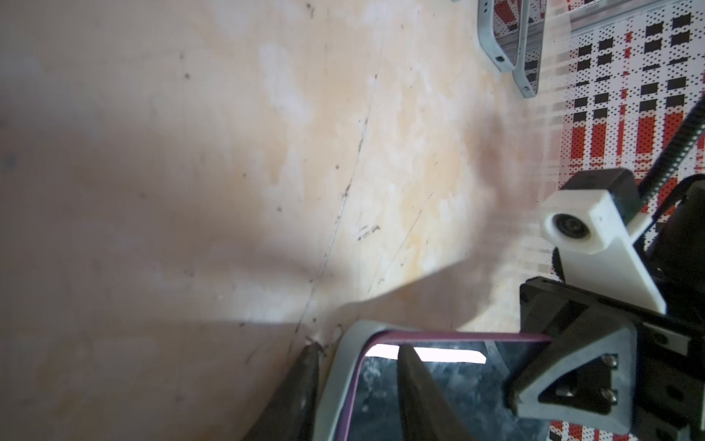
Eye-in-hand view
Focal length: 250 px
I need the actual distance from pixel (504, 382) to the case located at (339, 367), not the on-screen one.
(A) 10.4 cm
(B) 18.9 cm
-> (A) 10.4 cm
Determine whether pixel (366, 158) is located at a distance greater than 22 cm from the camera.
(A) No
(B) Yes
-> (A) No
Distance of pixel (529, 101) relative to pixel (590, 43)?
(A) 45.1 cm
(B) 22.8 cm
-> (A) 45.1 cm
